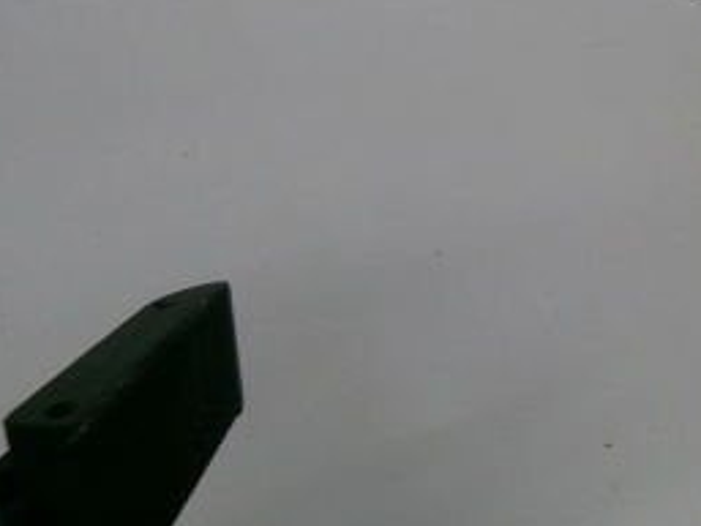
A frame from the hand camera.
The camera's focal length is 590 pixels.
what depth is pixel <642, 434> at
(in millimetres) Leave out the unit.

158

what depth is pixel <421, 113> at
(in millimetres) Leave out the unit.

267

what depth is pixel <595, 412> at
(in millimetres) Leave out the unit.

163

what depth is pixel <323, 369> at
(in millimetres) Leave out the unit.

175

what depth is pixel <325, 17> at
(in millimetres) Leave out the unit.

327

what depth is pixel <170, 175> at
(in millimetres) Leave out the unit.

235

